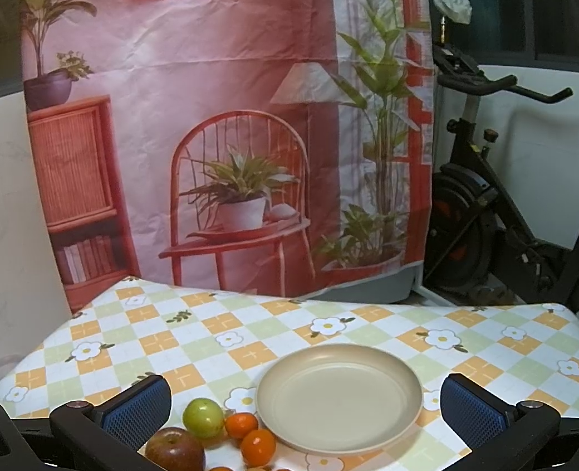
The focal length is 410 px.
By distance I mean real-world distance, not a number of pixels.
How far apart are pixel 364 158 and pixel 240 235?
0.47 metres

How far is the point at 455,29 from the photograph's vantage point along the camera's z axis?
5.549 ft

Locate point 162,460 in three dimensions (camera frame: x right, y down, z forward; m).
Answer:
(-0.121, 0.205, 0.334)

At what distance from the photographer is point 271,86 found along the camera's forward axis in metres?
1.09

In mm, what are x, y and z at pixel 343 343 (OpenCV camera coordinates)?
(80, 158, 594)

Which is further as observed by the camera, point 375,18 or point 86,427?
point 375,18

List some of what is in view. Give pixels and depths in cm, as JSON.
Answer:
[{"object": "printed red backdrop", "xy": [225, 103], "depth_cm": 104.9}, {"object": "beige plate", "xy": [339, 397], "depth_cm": 47.5}, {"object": "checked tablecloth", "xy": [236, 337], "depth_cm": 62.5}, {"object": "exercise bike", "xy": [505, 208], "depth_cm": 128.0}, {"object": "red apple", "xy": [176, 452], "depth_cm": 34.1}, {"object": "green apple", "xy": [204, 416], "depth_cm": 41.1}]

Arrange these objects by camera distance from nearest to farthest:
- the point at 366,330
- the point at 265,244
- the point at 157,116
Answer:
the point at 366,330, the point at 157,116, the point at 265,244

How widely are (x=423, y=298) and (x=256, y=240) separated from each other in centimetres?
78.3

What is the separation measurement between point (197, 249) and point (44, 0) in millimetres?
795

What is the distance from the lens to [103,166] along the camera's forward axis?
944 mm

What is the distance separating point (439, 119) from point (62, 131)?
1275 mm

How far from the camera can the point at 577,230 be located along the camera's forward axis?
126.1cm

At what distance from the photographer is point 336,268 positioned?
1.37 meters

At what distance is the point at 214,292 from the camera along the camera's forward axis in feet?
2.56

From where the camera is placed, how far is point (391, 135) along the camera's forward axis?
4.338ft

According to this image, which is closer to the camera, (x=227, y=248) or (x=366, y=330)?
(x=366, y=330)

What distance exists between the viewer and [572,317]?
0.61 metres
